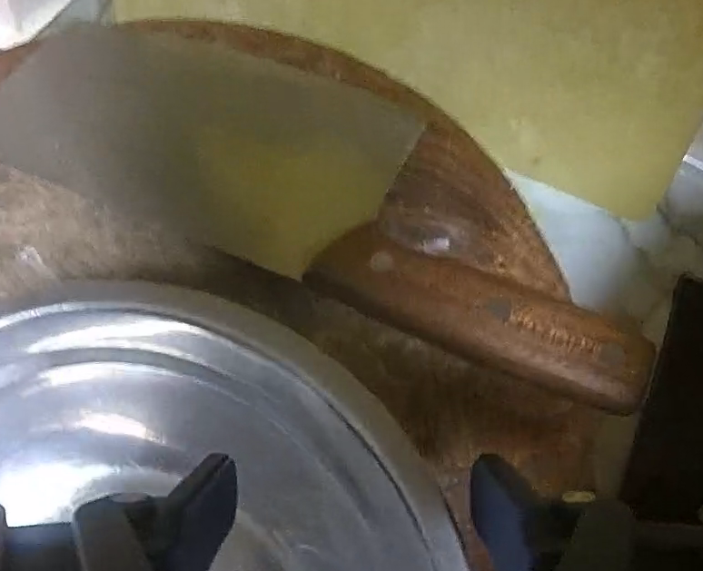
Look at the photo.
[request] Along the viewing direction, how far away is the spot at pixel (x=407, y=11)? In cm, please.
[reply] 30.0 cm
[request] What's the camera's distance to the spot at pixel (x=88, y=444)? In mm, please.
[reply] 167 mm
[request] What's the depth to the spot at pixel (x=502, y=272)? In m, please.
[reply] 0.238 m
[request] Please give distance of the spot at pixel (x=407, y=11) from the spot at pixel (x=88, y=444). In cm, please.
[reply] 23.7 cm
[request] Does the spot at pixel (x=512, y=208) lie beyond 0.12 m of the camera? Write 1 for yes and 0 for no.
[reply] 1
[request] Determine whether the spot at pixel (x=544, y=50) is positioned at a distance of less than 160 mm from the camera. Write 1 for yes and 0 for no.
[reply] 0
